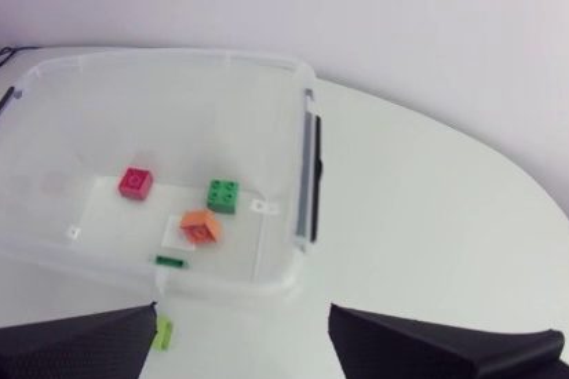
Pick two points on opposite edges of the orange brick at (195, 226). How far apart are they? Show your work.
Real size: about 4.0 cm
Edges: (181, 228), (219, 225)
Size in pixels = sqrt((219 - 181)^2 + (228 - 225)^2) = 38 px
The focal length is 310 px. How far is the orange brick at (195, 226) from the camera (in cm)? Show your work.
Distance = focal length * real size / size in pixels = 310 * 4.0 / 38 = 32.6 cm
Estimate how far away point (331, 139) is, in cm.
40.9
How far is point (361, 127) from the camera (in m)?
0.42
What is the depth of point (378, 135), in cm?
41.4
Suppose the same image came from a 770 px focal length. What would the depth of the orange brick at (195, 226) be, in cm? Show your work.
Distance = focal length * real size / size in pixels = 770 * 4.0 / 38 = 81.1 cm
